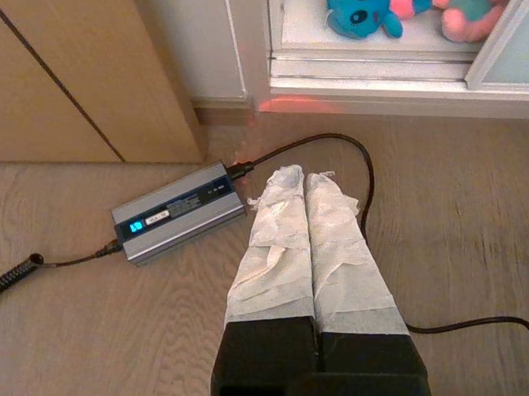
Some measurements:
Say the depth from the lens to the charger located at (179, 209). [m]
around 0.750 metres
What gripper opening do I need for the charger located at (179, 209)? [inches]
around 4.3 inches
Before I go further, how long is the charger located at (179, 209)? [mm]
around 230 millimetres
